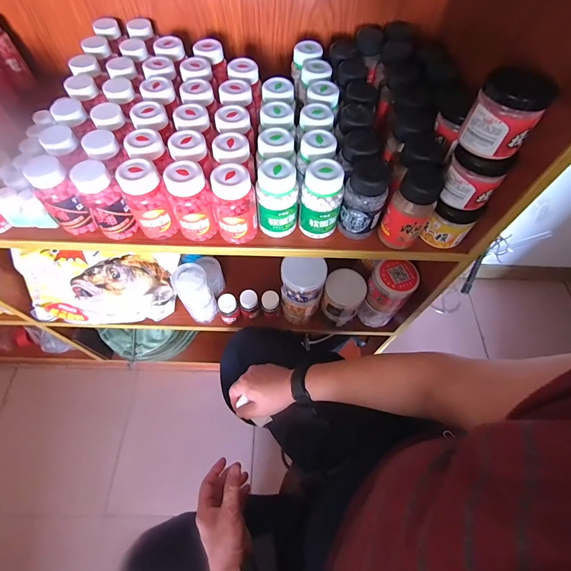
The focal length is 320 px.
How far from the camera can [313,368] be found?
0.48m

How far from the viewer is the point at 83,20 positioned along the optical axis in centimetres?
54.8

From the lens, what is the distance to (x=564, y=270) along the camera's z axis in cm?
118.2

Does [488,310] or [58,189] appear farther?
[488,310]

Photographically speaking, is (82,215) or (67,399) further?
(67,399)

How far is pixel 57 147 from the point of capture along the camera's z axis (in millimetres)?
395

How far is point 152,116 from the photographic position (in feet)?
1.37

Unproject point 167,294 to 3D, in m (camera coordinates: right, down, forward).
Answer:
(-0.254, 0.020, 0.687)

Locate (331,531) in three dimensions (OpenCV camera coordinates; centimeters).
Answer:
(5.1, 27.2, 35.4)

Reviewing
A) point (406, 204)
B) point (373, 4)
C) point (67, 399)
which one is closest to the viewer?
point (406, 204)

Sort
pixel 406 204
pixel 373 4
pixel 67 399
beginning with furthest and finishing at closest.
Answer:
pixel 67 399, pixel 373 4, pixel 406 204

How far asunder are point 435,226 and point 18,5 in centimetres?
76.0

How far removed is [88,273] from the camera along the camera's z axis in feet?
2.02

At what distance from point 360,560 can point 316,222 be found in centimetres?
34.8

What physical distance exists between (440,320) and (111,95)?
1165mm

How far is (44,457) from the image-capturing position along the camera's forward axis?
1.08 m

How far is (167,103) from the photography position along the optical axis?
1.464ft

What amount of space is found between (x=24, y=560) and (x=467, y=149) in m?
1.47

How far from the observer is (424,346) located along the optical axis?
118.3cm

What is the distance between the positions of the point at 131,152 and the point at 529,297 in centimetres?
145.7

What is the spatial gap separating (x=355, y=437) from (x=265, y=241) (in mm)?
295

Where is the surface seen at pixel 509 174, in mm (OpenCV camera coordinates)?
(261, -129, 373)

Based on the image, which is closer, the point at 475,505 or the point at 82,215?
the point at 475,505
